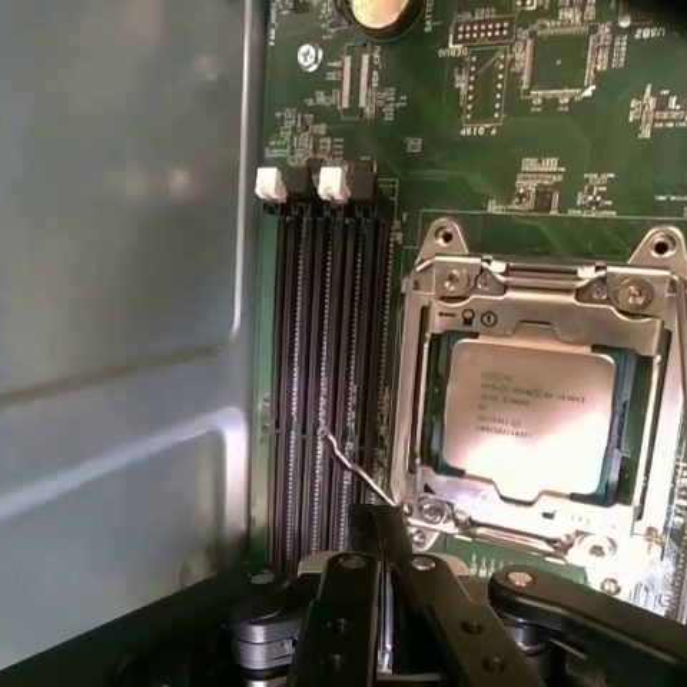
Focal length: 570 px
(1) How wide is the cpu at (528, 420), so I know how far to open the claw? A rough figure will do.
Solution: Somewhere near 0.04m.
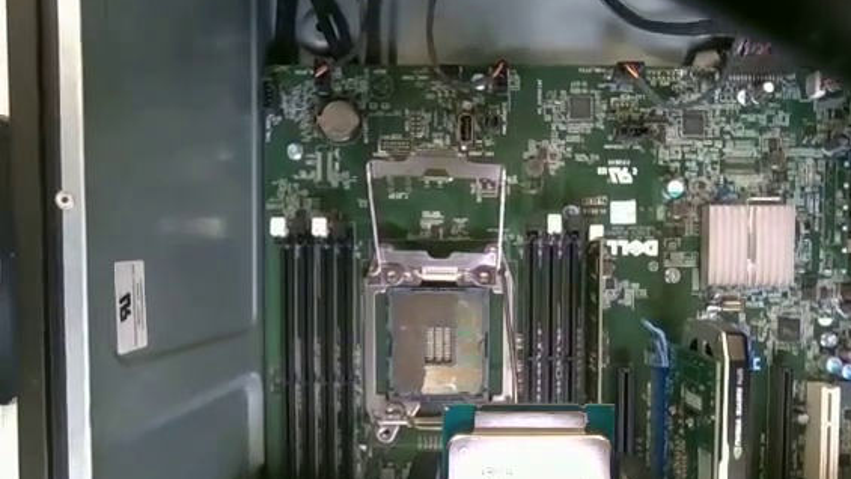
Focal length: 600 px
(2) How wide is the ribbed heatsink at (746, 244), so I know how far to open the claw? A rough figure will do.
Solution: Somewhere near 0.05m.
